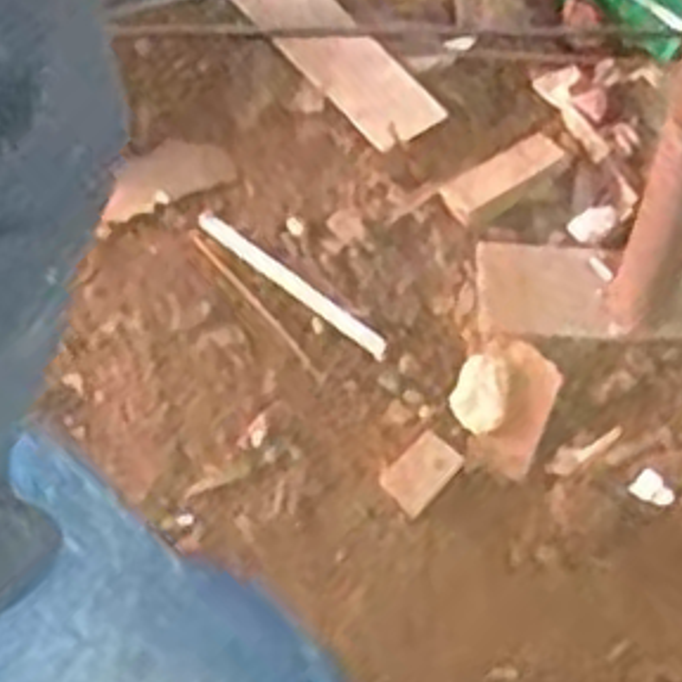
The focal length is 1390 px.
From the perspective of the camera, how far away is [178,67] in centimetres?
156.0

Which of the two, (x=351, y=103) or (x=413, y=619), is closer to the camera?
(x=413, y=619)

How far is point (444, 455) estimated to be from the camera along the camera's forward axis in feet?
4.49

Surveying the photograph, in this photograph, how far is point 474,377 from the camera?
139.6 centimetres

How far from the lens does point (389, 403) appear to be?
1392 mm

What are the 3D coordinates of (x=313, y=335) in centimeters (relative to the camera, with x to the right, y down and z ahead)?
(-2.8, -0.6, 141.3)

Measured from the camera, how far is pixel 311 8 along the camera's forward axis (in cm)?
157.9

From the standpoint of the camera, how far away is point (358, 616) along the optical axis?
1322 millimetres

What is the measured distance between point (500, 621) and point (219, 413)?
341mm

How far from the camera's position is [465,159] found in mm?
1500

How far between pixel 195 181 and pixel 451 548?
1.590 feet

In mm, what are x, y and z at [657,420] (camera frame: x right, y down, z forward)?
(318, 80, 1388)

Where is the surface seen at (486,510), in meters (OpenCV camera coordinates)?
(0.142, 0.165, 1.350)

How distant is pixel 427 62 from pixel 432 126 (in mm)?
81

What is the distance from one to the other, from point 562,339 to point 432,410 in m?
0.17

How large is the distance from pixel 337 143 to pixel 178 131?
0.576 feet

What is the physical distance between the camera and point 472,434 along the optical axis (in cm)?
138.1

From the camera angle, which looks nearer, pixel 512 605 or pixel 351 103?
pixel 512 605

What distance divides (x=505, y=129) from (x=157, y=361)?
466 mm

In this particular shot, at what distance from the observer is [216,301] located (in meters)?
1.44
